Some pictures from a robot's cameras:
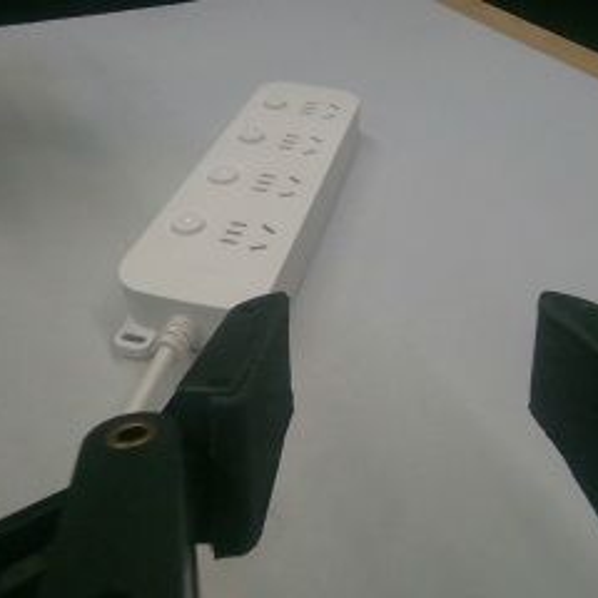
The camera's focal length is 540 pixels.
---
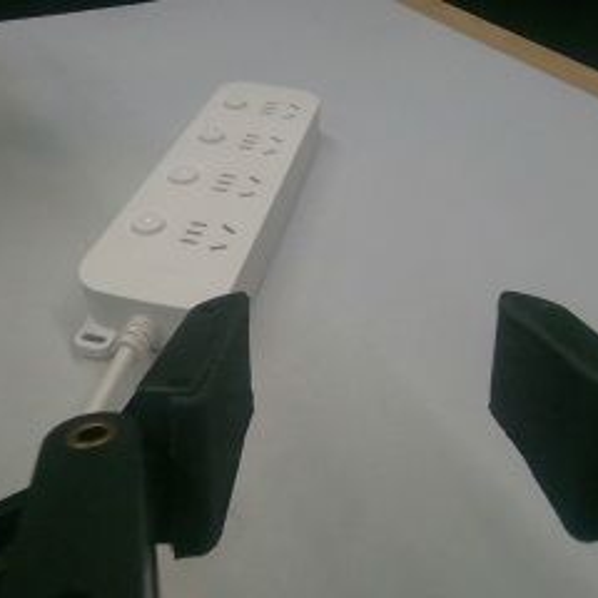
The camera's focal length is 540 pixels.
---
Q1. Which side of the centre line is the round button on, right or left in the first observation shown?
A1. Left

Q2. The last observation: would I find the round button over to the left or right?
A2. Left

